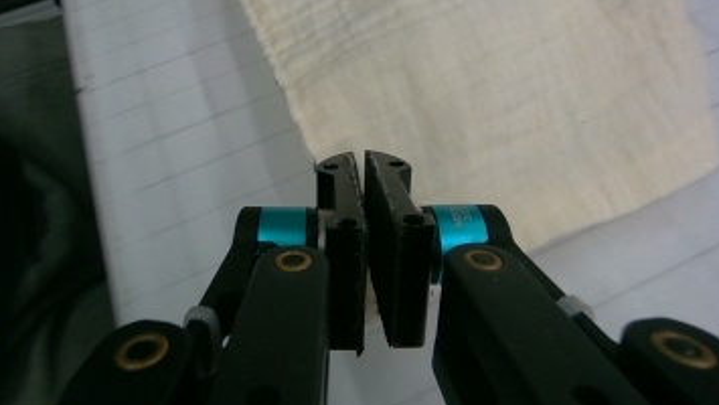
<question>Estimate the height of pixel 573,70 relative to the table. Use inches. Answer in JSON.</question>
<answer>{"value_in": 0.0}</answer>
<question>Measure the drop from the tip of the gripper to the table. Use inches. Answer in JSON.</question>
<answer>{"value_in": 1.3}</answer>
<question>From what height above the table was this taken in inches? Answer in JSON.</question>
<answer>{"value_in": 5.3}</answer>
